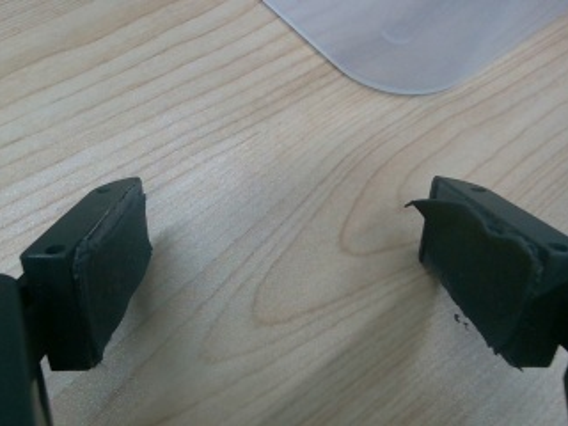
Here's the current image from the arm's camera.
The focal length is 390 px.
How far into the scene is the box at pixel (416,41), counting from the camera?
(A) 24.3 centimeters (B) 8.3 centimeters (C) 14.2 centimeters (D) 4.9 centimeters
(C) 14.2 centimeters
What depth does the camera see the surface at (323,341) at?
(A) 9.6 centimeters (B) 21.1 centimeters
(A) 9.6 centimeters
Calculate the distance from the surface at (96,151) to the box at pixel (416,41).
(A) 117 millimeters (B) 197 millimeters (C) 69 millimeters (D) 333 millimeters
(A) 117 millimeters
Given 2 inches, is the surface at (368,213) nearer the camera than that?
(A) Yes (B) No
(B) No
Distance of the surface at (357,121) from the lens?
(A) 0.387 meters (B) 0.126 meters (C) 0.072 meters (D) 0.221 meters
(B) 0.126 meters
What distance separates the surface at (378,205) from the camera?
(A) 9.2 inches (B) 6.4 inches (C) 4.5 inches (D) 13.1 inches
(C) 4.5 inches
